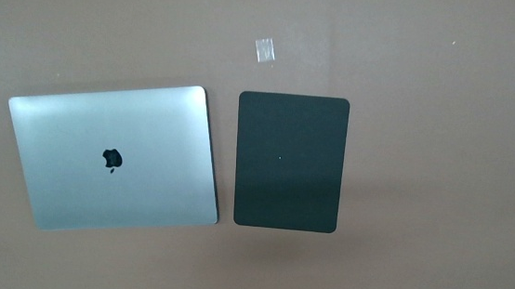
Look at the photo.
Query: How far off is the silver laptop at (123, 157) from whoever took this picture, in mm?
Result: Roughly 547 mm from the viewpoint.
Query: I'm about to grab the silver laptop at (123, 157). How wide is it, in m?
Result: 0.207 m
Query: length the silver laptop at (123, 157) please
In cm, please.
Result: Around 30.1 cm long.
